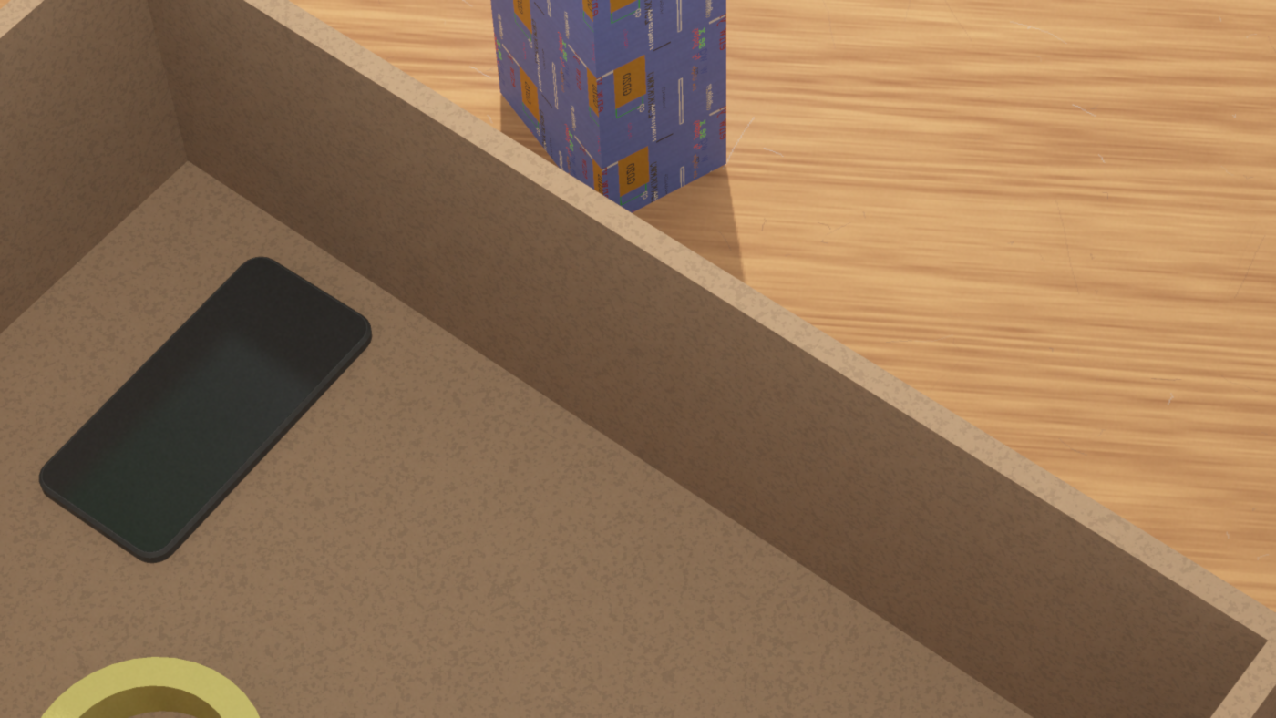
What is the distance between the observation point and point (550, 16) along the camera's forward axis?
1280 mm

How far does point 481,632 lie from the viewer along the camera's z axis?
1.236 m

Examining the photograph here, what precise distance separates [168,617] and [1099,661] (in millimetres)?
405

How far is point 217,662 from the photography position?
1.231 m

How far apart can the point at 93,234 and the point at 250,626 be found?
0.225 m

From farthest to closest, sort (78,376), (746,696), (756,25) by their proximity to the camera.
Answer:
(756,25)
(78,376)
(746,696)

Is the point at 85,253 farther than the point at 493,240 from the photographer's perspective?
Yes

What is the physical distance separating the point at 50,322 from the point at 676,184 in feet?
0.994

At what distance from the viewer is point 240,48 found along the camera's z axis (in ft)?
4.121

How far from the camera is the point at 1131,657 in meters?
1.114

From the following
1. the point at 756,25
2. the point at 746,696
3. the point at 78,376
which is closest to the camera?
the point at 746,696

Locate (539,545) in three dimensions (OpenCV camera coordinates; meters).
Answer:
(-0.044, 0.083, 1.260)

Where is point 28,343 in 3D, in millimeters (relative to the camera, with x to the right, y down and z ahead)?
(-284, -7, 1326)

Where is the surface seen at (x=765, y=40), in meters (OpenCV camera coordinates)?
(0.063, -0.159, 1.420)

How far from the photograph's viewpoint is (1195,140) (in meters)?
1.379

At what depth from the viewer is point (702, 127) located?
1341mm

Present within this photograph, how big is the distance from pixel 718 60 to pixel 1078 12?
22.1cm

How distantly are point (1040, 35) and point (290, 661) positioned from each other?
49.4 centimetres

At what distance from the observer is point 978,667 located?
1.208 m

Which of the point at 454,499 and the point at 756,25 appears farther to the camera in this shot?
the point at 756,25

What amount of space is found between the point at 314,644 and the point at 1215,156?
49.4 cm

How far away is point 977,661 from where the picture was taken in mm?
1204
